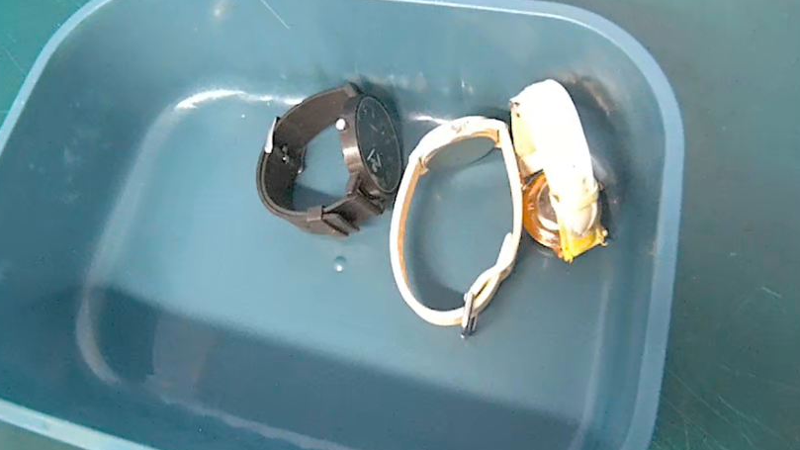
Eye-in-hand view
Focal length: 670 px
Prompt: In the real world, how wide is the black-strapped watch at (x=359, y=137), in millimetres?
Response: About 60 millimetres.

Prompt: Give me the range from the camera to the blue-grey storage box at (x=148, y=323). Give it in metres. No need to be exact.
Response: Its depth is about 0.28 metres.

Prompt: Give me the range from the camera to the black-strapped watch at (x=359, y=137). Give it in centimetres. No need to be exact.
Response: It's roughly 25 centimetres from the lens.

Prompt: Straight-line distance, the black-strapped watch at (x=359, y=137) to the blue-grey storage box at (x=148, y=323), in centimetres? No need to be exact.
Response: Around 12 centimetres, point to point.

